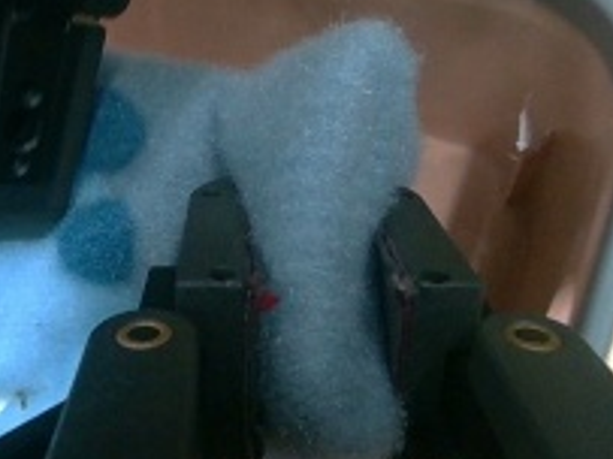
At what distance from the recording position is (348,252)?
85 mm

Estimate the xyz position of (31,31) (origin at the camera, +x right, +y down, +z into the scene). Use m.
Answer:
(-0.035, -0.025, 0.079)

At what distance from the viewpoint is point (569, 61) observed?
5.44 inches

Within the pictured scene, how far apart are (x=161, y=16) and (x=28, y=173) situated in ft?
0.389

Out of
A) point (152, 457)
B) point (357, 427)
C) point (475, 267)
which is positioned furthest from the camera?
point (475, 267)

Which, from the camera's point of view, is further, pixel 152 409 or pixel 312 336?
pixel 312 336

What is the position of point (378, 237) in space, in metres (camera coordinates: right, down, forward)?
(0.009, 0.001, 0.087)

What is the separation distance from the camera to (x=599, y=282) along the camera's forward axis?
0.108m

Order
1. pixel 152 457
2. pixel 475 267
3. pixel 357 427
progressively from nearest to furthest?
1. pixel 152 457
2. pixel 357 427
3. pixel 475 267

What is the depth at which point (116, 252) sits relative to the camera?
0.095 meters

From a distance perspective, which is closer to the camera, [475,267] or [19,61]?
[19,61]

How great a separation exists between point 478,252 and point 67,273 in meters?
0.131

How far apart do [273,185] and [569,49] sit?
78mm

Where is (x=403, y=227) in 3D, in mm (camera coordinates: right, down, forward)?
(12, 0, 87)

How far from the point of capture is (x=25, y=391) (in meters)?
0.109

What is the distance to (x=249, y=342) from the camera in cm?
7.6

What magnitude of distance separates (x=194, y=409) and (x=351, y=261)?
33 mm

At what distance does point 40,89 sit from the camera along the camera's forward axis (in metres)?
0.085

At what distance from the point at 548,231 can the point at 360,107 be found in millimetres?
102

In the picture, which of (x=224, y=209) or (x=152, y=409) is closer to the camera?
(x=152, y=409)

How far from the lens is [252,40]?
0.619ft

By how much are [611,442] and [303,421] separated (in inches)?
1.31

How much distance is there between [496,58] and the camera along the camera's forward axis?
158 mm
